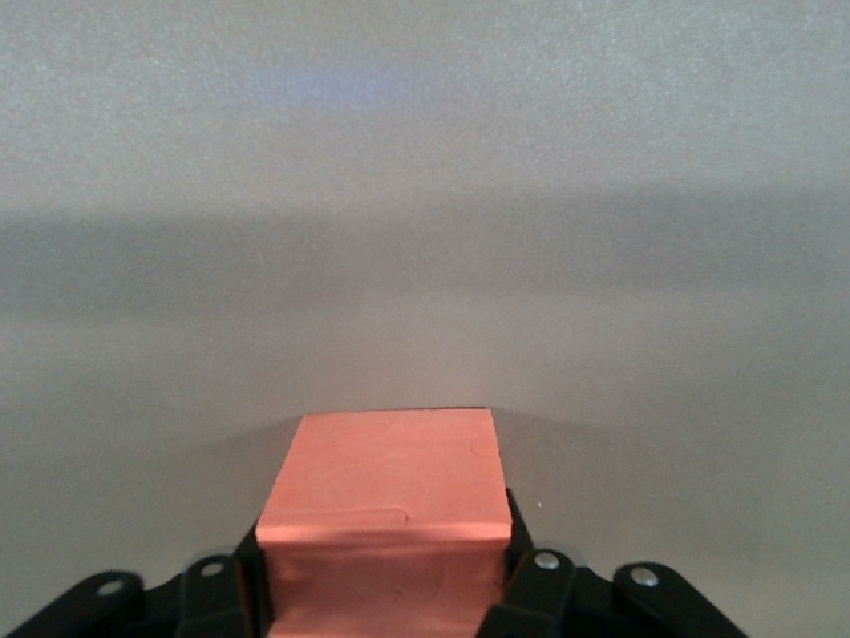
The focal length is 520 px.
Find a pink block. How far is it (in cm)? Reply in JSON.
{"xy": [385, 524], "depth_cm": 11.5}
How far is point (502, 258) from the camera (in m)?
0.16
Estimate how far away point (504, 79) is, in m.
0.14
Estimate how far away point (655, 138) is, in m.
0.15
